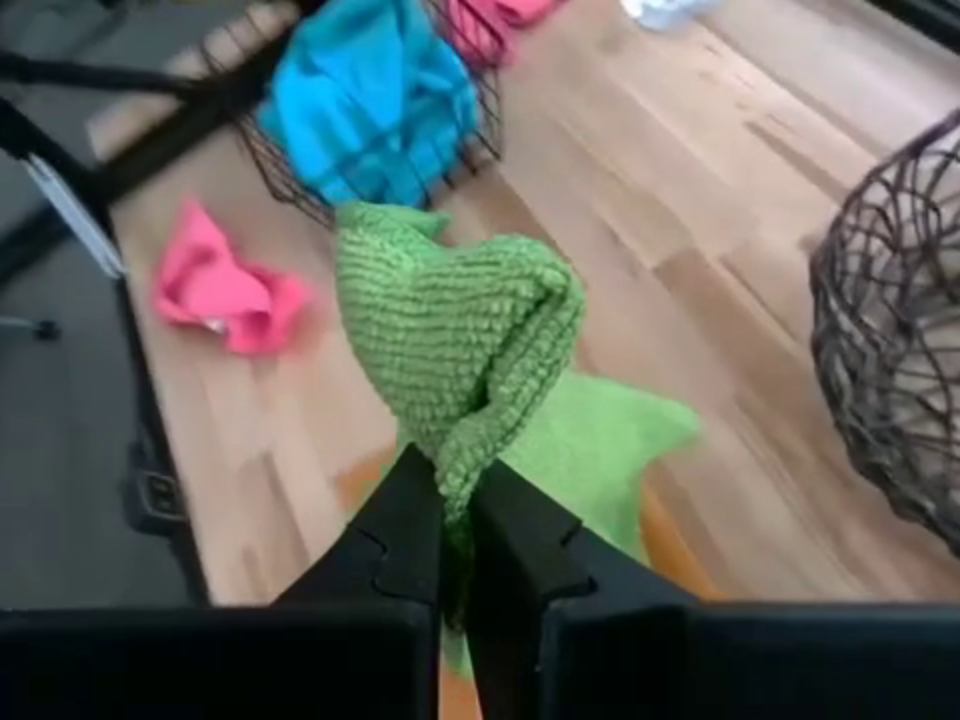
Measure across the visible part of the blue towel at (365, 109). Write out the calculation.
True size ≈ 18.7 cm
Edge pixels: (290, 165), (451, 47)
Size in the image = √((451 − 290)² + (165 − 47)²) = 200 px
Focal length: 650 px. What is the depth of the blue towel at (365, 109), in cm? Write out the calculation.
Depth = focal length × true size / size in the image = 650 × 18.7 / 200 = 60.8 cm
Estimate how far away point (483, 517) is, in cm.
8.2
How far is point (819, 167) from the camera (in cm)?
49.7
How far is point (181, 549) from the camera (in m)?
0.58
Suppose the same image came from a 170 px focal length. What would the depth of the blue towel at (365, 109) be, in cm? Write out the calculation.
Depth = focal length × true size / size in the image = 170 × 18.7 / 200 = 15.9 cm
